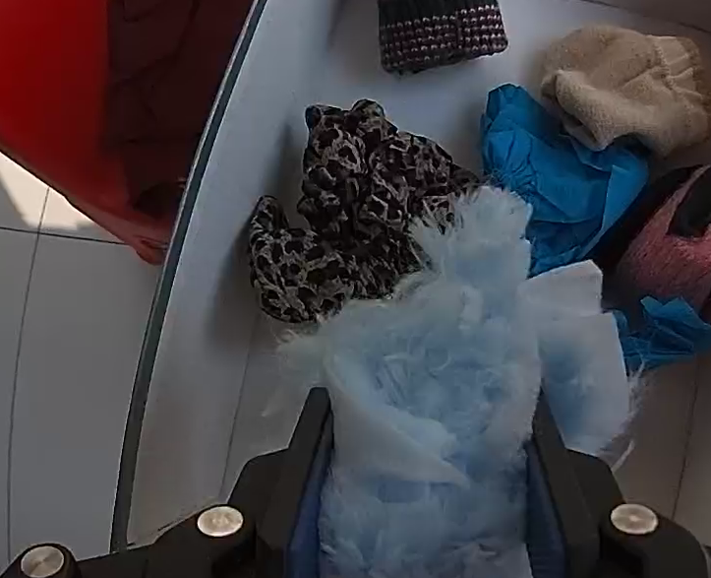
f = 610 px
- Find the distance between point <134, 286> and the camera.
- 874 millimeters
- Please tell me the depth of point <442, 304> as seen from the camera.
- 113 millimeters
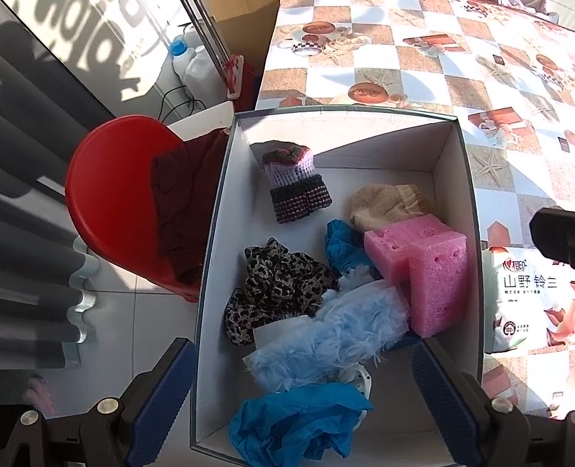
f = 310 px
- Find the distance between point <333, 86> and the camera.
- 383 millimeters
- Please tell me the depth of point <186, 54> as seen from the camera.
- 986 millimeters
